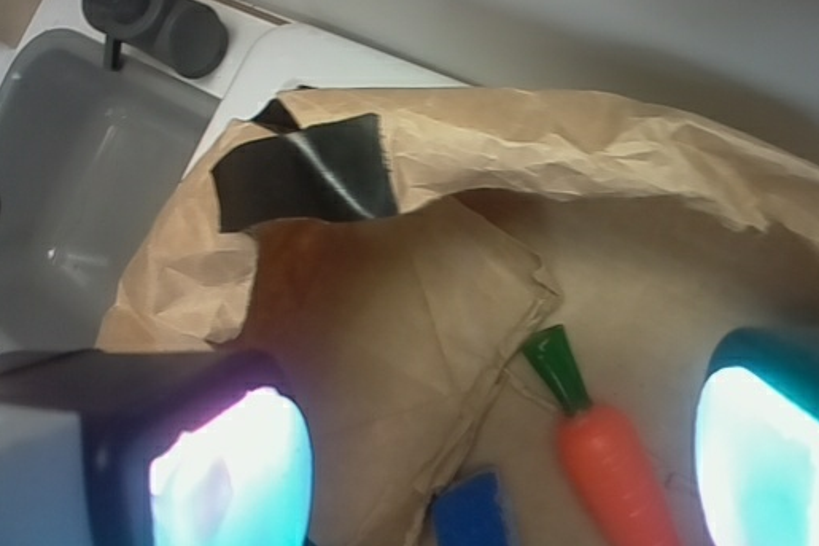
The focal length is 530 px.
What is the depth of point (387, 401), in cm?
21.5
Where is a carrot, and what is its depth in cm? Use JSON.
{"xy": [603, 457], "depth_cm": 18.3}
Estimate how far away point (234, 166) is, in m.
0.111
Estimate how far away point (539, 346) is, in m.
0.201
